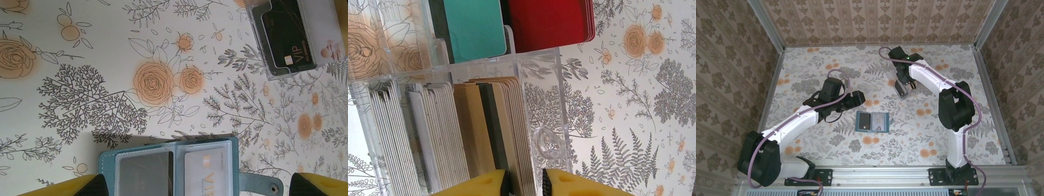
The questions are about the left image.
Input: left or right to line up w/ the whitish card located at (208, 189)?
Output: right
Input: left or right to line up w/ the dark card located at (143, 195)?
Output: left
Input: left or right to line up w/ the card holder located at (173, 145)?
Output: left
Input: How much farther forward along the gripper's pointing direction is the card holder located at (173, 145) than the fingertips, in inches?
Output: roughly 4.3 inches
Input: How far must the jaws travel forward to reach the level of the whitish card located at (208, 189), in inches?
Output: roughly 4.0 inches
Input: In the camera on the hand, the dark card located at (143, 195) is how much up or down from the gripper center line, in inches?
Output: 3.2 inches down
